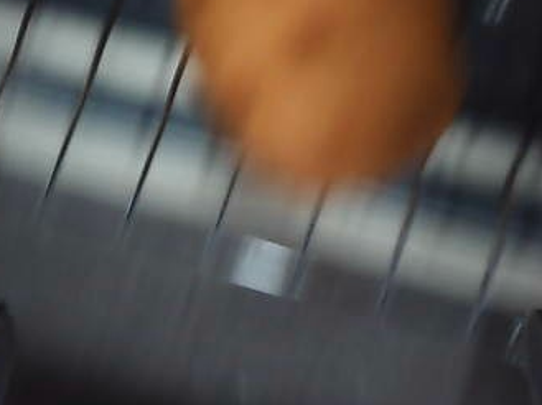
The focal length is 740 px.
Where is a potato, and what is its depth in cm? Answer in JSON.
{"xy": [318, 37], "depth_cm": 14.8}
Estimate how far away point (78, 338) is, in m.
0.265
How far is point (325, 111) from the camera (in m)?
0.156
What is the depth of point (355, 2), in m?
0.146
